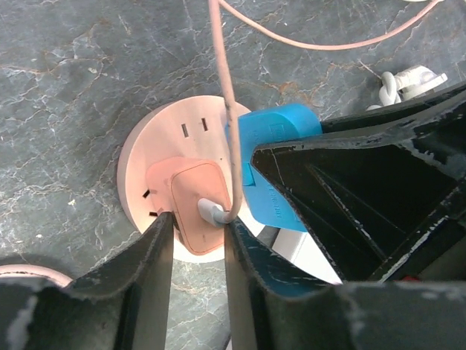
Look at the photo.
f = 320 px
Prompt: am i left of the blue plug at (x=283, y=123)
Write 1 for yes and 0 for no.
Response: 1

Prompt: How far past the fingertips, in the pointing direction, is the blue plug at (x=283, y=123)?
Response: 0.033 metres

